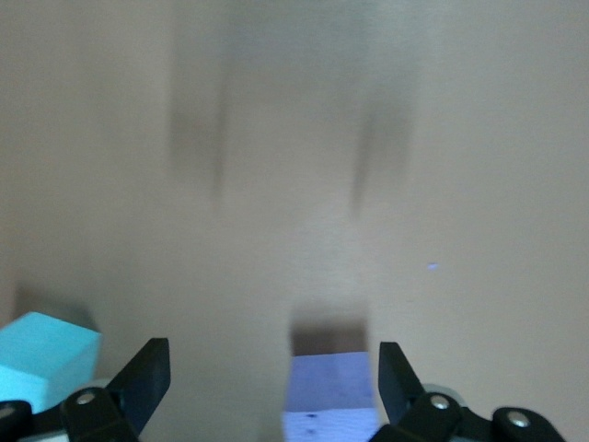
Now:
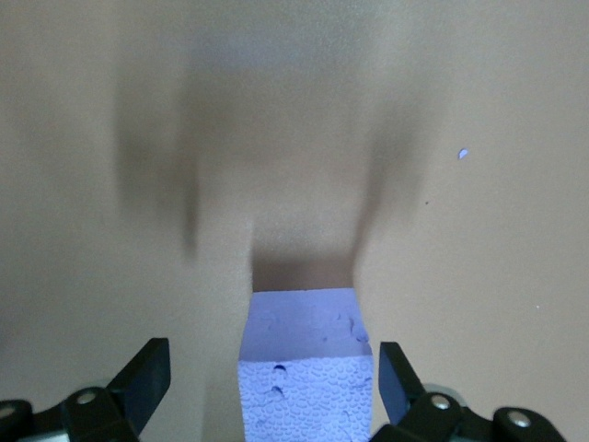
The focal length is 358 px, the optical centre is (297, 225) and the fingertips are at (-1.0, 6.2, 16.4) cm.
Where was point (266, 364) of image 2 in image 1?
[303, 413]
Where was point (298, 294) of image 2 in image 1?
[324, 357]
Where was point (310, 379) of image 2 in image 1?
[333, 424]
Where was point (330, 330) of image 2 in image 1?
[348, 386]
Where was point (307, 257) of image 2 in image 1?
[330, 327]
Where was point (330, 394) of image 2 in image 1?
[347, 435]
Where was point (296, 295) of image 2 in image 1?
[323, 358]
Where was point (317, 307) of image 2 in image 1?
[338, 368]
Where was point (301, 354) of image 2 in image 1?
[327, 405]
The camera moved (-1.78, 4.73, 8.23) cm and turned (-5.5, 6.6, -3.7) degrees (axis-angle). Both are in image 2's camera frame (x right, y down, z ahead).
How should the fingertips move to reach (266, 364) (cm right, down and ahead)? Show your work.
In image 1: (303, 413)
Lens distortion: too large to triangulate
Depth by eye ≈ 14.4 cm
Right of the camera = (x − centre x) × depth ÷ focal length = (266 − 297) × 14.4 ÷ 358 = -1.2 cm
Down from the camera = (y − centre y) × depth ÷ focal length = (364 − 225) × 14.4 ÷ 358 = 5.6 cm
Offset = (right, down, depth) − fingertips = (-1.2, 5.6, 14.4) − (-1.0, 6.2, 16.4) = (-0.2, -0.6, -2.0) cm
Between the fingers? yes
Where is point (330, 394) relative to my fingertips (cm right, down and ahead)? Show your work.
In image 1: (347, 435)
Lens distortion: small
Corrected for the turn = (347, 435) rotated by (5.5, -6.6, 3.7) degrees = (292, 391)
Disparity in x = 292 − 330 = -38 px
Pixels from centre = 292 − 297 = -5 px
Depth = (focal length × move right − pixels from centre × move ahead) ÷ disparity = (358 × (-1.78) − (-5) × 8.23) ÷ (-38) = (-637.24 − (-41.15)) ÷ (-38) = -596.09 ÷ (-38) = 15.7 cm
Right of the camera = (x − centre x) × depth ÷ focal length = (330 − 297) × 15.7 ÷ 358 = 1.4 cm
Down from the camera = (y − centre y) × depth ÷ focal length = (394 − 225) × 15.7 ÷ 358 = 7.4 cm
Offset = (right, down, depth) − fingertips = (1.4, 7.4, 15.7) − (-1.0, 6.2, 16.4) = (2.4, 1.2, -0.7) cm
Between the fingers? maybe
